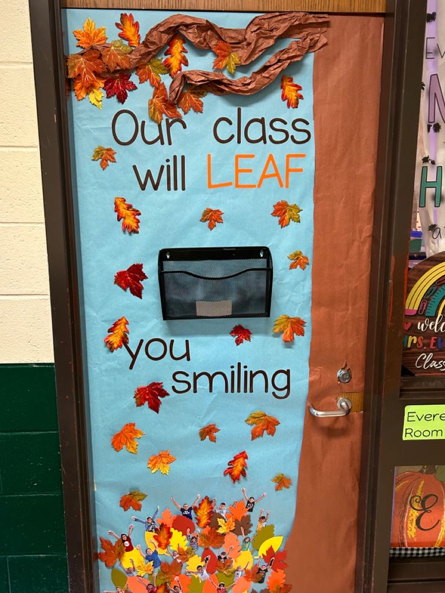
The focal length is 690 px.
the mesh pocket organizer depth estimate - 6.6 feet
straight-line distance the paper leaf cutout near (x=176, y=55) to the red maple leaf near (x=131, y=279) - 2.1 feet
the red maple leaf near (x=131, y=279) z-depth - 6.7 feet
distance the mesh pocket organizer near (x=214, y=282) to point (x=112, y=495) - 2.4 feet
